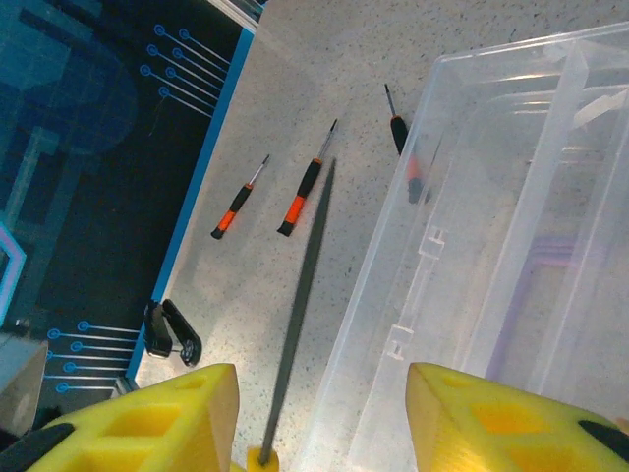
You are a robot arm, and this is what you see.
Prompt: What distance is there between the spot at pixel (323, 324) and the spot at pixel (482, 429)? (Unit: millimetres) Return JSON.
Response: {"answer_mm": 318}

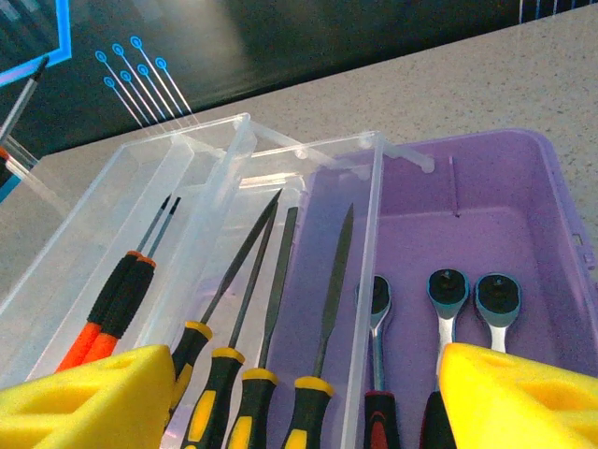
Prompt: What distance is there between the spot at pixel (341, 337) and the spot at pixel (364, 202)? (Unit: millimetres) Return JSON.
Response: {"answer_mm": 92}

